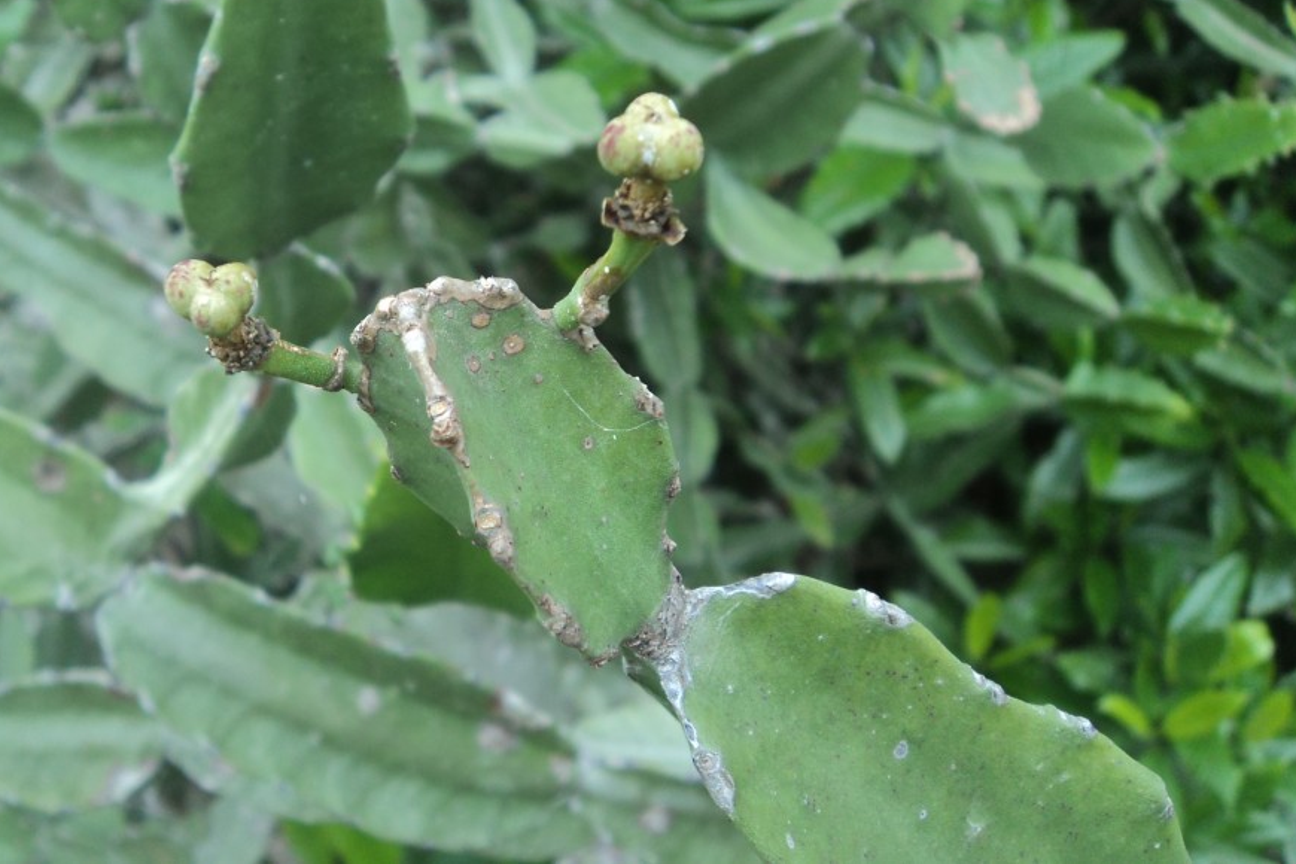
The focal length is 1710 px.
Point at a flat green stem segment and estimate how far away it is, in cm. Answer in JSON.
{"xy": [888, 739], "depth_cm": 25.3}
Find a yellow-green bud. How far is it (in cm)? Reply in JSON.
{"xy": [651, 143], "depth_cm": 20.9}
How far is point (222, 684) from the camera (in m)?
0.372
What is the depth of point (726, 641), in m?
0.258
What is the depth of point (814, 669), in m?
0.255
